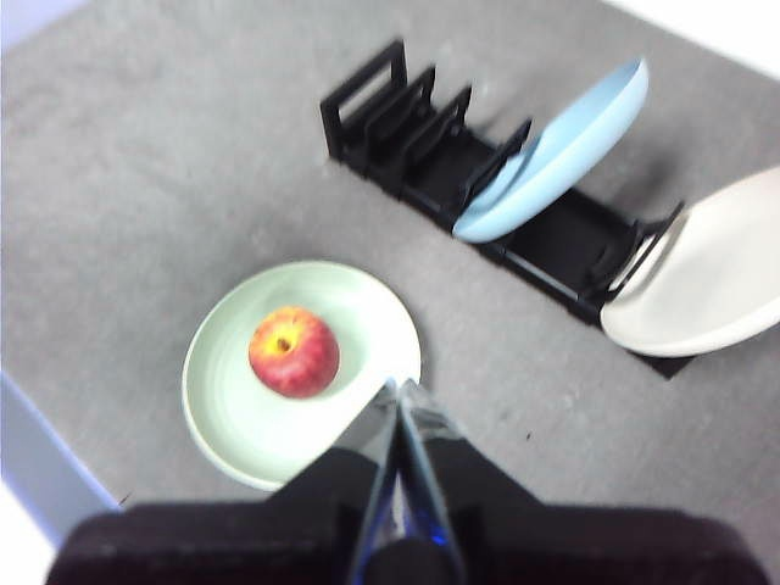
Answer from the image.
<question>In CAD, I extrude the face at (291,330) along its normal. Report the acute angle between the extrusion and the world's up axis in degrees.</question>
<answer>11°.</answer>
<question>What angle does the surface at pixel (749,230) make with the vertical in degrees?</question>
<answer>28°.</answer>
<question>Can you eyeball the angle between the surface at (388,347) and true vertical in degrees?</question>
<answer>60°.</answer>
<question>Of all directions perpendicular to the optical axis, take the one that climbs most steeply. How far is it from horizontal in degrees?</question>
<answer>28°.</answer>
